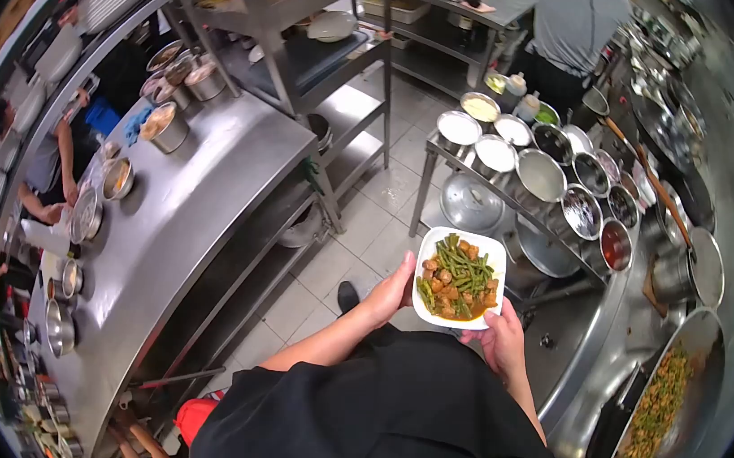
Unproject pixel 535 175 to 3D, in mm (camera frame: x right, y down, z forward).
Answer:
(465, -145, 650)

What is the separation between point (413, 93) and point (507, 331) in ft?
6.246

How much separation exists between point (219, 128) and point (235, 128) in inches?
3.02

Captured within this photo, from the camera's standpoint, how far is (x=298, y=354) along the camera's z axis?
1.270 ft

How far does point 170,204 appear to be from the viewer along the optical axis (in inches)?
26.93

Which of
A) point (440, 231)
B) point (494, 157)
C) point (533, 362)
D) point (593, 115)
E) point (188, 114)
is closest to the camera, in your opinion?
point (440, 231)

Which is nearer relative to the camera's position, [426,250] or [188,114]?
[426,250]

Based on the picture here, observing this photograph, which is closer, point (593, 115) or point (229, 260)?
point (229, 260)

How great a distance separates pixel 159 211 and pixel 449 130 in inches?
35.48

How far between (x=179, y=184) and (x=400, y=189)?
122.2 cm

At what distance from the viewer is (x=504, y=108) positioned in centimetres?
71.9

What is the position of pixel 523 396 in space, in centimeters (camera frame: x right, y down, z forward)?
(24.5, 26.6, 32.1)

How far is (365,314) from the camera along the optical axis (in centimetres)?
38.4

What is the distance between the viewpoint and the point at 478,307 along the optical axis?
1.325ft

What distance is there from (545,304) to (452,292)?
0.908m

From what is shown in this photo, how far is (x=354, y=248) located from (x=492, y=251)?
45.99 inches

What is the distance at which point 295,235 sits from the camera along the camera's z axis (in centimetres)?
115.2

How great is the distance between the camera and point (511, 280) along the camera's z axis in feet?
3.688

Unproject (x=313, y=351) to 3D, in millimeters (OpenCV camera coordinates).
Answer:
(-82, 187, 386)

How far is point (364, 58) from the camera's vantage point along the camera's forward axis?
0.844m

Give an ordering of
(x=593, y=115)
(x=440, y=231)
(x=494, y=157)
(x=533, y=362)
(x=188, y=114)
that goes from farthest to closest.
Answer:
(x=593, y=115) → (x=533, y=362) → (x=188, y=114) → (x=494, y=157) → (x=440, y=231)

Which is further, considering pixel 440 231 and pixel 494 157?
pixel 494 157

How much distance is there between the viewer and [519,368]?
0.329 m
